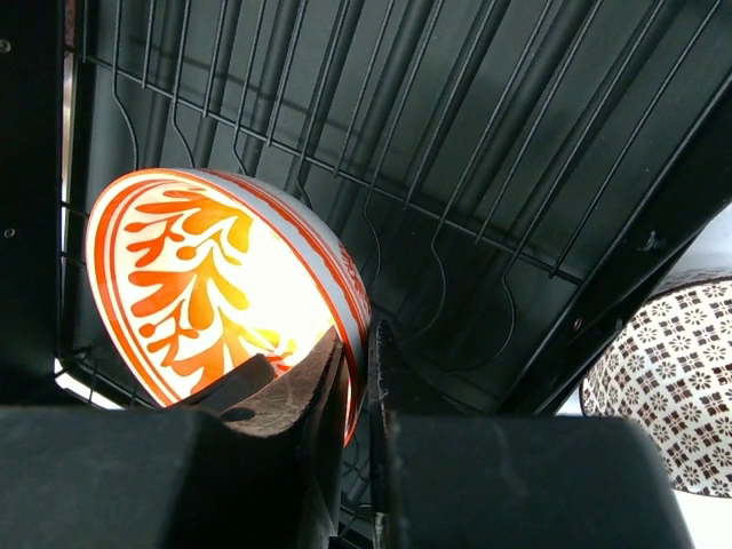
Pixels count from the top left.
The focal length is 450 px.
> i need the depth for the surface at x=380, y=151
22.8 cm
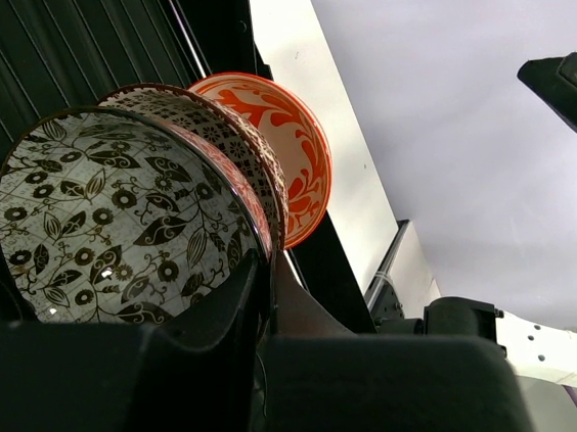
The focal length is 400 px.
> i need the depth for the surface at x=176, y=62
30.9 cm
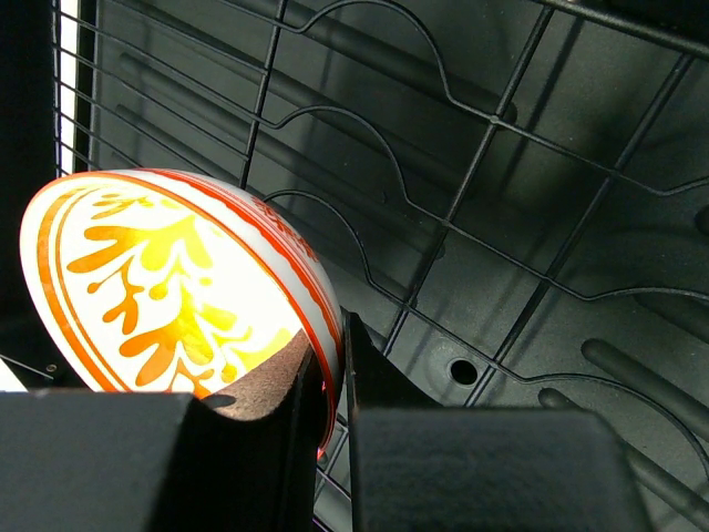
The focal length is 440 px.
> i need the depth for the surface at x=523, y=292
17.1 cm
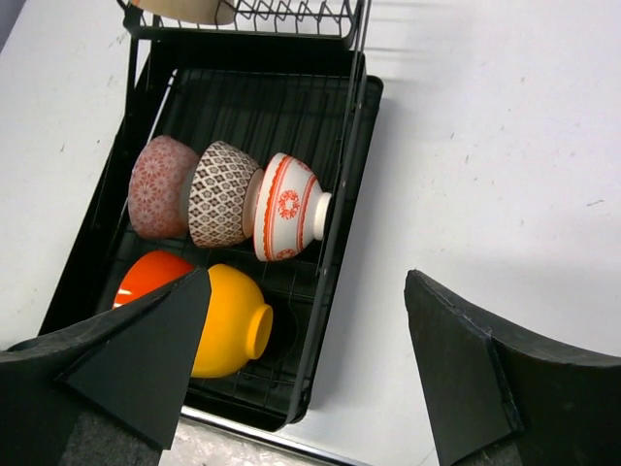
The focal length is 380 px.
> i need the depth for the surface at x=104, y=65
63.6 cm
